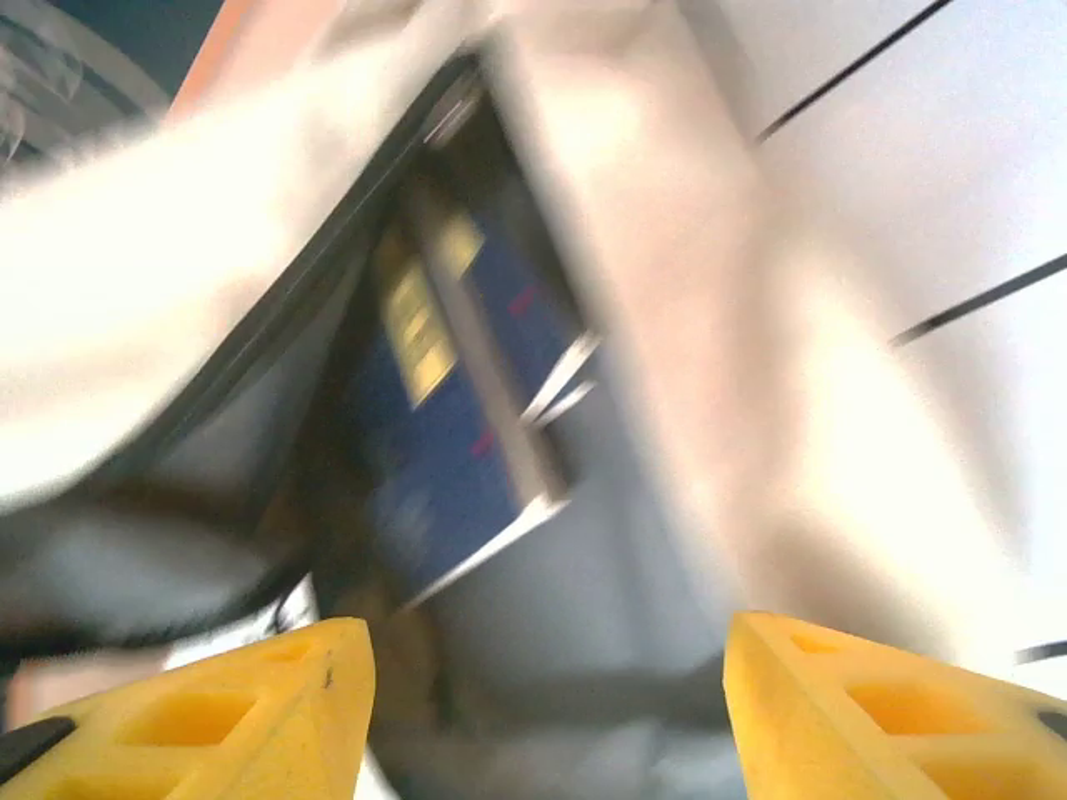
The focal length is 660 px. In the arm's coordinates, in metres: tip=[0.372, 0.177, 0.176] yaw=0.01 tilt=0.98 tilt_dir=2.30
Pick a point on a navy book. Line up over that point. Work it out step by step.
Navy book: pixel (467, 392)
Spot straight below the gripper: (913, 586)
Gap right in the image ≈ -0.161 m
Gap up in the image ≈ 0.085 m
Image right, in the arm's axes = (cos(yaw), sin(yaw)) = (cos(0.01), sin(0.01)) = (1.000, 0.010)
Image up, in the arm's axes = (-sin(yaw), cos(yaw)) = (-0.010, 1.000)
Move = gap right × image right + gap up × image up = -0.161 × (1.000, 0.010) + 0.085 × (-0.010, 1.000) = (-0.162, 0.083) m
Goal = tip + move = (0.372, 0.177) + (-0.162, 0.083) = (0.210, 0.260) m
Distance to move = √((-0.162)² + 0.083²) = 0.182 m
Lined up to begin with (within 0.02 m)? 0.182 ≥ 0.02, so no
